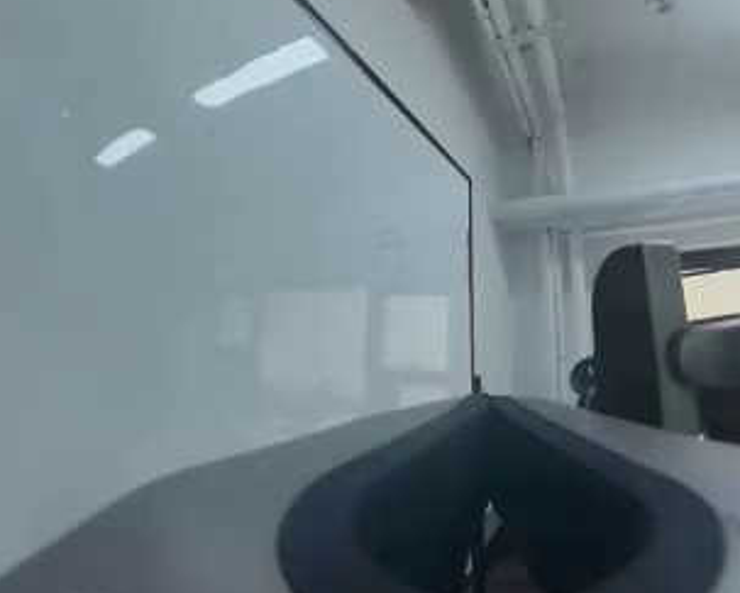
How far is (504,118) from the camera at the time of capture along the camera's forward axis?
8.061 ft

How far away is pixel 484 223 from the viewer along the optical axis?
206.4cm

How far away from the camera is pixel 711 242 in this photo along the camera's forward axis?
1850mm

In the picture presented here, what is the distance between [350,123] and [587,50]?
2611mm

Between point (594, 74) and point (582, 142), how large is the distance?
25.63 inches

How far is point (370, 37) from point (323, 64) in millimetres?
816

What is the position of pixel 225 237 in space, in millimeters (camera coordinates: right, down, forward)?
(-159, -59, 413)

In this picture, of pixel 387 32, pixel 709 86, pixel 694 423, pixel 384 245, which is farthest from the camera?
pixel 709 86

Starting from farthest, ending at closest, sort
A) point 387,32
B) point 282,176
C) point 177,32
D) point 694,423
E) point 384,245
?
point 387,32 → point 384,245 → point 282,176 → point 177,32 → point 694,423

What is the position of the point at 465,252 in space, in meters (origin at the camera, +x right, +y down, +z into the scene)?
(0.258, -0.117, 0.990)

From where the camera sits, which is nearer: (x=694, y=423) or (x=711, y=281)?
(x=694, y=423)

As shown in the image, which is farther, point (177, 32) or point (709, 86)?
point (709, 86)

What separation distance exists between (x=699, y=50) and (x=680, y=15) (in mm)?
443

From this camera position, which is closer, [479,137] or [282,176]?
[282,176]

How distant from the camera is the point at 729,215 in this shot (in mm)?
1741

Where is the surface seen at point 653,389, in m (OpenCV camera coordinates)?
(0.112, 0.045, 0.124)

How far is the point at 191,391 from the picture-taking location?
383 mm

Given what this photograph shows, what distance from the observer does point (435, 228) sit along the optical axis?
2.753 ft

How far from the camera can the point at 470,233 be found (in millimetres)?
1025

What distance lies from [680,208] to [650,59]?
1.378 m

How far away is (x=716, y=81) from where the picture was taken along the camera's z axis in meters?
1.616

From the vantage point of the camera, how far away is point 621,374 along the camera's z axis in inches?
5.32

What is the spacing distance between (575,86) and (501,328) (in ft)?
6.344
